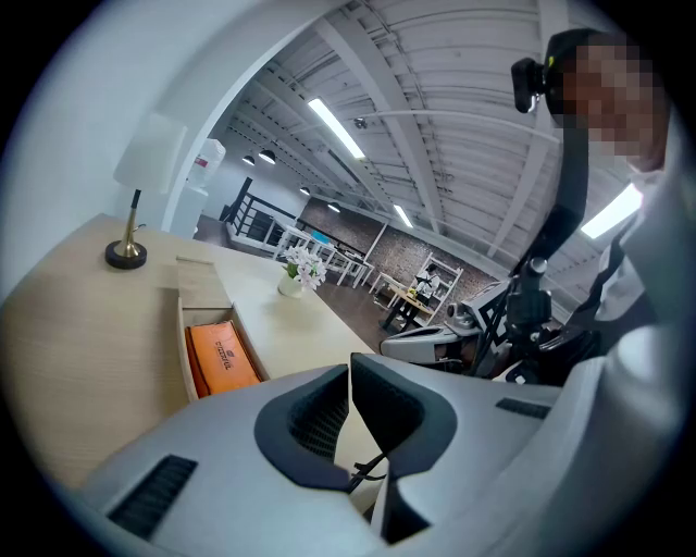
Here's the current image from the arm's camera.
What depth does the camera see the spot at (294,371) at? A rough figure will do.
About 0.3 m
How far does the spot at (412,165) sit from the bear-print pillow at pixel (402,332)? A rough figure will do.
Can't see any bear-print pillow
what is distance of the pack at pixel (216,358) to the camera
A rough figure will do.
About 0.2 m
